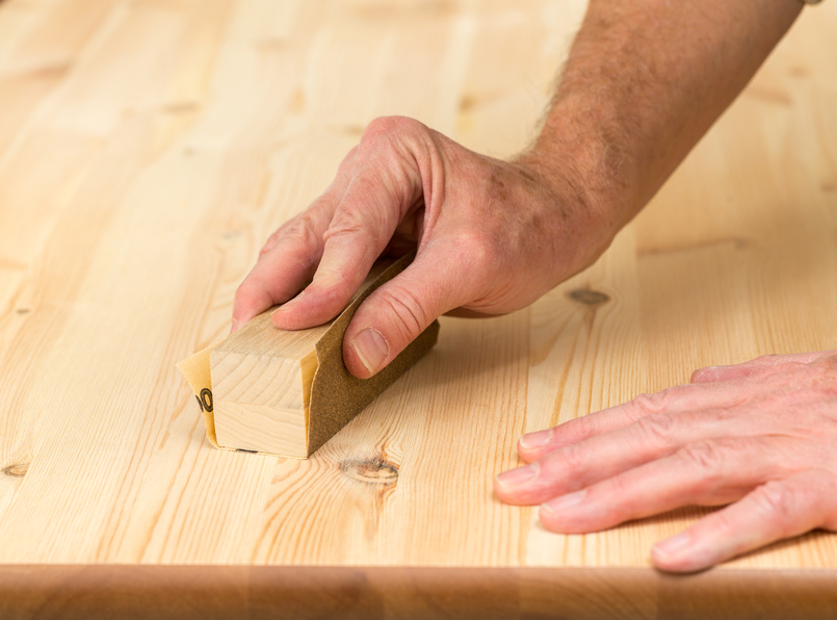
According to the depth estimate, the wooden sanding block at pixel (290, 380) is 59.5cm from the camera.
